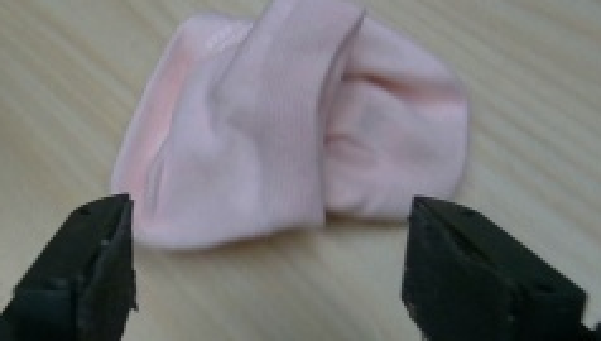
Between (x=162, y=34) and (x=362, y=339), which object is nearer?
(x=362, y=339)

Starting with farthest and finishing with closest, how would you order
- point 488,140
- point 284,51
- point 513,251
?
point 488,140 > point 284,51 > point 513,251

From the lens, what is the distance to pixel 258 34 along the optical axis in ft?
0.517

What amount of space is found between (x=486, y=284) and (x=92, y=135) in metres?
0.145

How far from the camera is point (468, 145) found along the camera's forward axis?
18.1 centimetres

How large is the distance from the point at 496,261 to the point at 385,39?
0.351 ft

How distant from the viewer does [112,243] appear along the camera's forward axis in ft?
0.262

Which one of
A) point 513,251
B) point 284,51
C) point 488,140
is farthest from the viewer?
point 488,140

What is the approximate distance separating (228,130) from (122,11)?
8.1 cm

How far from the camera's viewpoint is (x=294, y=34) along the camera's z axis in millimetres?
155

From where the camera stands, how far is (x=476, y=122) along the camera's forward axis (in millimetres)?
184

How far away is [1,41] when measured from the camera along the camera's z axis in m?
0.200

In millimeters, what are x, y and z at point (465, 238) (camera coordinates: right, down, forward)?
(25, 11, 88)

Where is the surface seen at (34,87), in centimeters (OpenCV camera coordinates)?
(-9.8, -3.1, 19.2)

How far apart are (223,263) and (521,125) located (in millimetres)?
103

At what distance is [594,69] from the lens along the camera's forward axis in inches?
7.53

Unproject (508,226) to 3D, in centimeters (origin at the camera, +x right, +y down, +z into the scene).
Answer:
(6.0, 1.7, 17.1)

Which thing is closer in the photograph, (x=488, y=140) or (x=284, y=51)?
(x=284, y=51)

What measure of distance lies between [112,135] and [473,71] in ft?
0.401

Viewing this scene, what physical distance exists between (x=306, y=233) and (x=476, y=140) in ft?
0.200

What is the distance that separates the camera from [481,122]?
0.605 feet

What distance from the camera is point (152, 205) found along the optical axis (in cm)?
15.9
